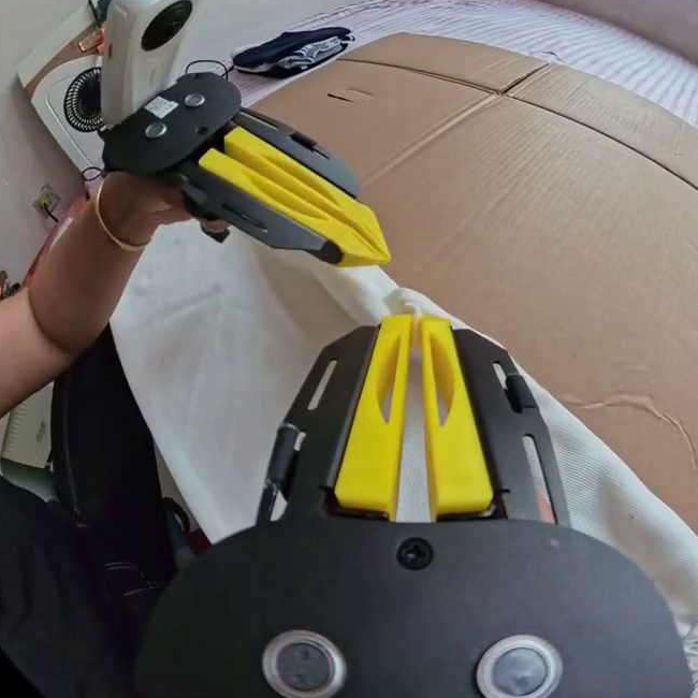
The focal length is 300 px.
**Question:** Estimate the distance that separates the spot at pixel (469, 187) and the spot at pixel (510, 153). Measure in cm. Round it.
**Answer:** The spot at pixel (510, 153) lies at a distance from the spot at pixel (469, 187) of about 15cm.

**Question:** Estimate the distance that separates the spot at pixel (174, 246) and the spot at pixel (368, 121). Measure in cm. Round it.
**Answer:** The spot at pixel (368, 121) lies at a distance from the spot at pixel (174, 246) of about 53cm.

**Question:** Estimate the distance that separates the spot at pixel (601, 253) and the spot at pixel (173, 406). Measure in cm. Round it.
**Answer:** The spot at pixel (173, 406) lies at a distance from the spot at pixel (601, 253) of about 71cm.

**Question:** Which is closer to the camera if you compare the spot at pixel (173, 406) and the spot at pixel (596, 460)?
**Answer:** From the camera's viewpoint, the closer of the spot at pixel (173, 406) and the spot at pixel (596, 460) is the spot at pixel (596, 460).

